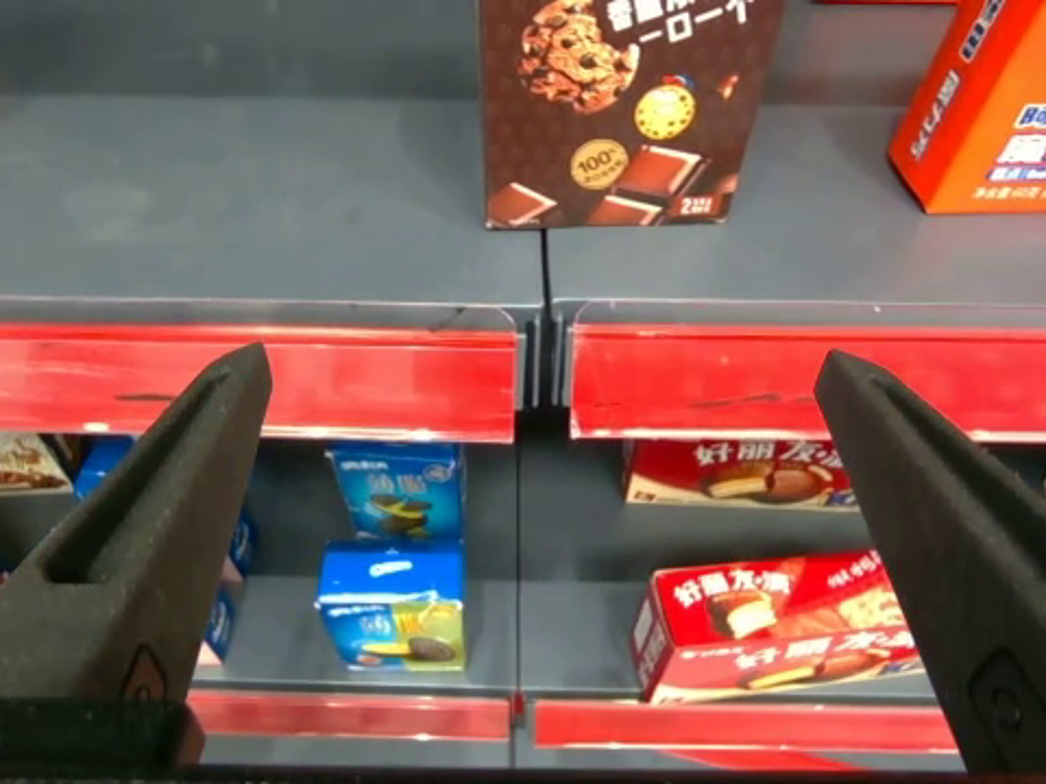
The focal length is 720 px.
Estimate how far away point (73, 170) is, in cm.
29.9
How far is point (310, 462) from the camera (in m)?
0.671
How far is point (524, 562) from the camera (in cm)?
61.5
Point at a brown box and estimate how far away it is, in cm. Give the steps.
Location: (619, 77)
Edges: (484, 114), (755, 114)
Size in the image = 755 - 484 = 271 px
Physical size ≈ 8.7 cm
Distance = focal length × physical size / size in the image = 720 × 8.7 / 271 = 23.1 cm
